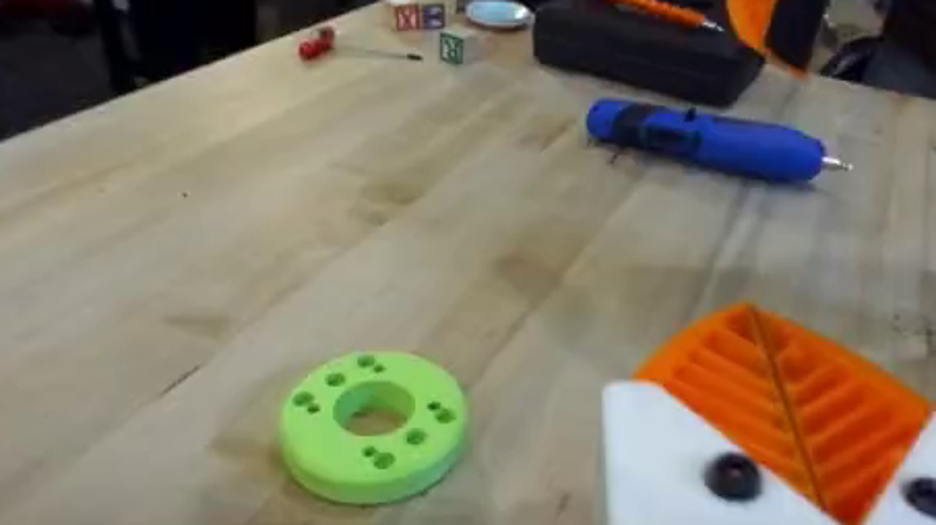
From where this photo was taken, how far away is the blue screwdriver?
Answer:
around 64.0 centimetres
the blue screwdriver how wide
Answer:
around 4.5 centimetres
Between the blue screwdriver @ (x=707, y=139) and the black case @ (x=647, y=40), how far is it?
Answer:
around 18.7 centimetres
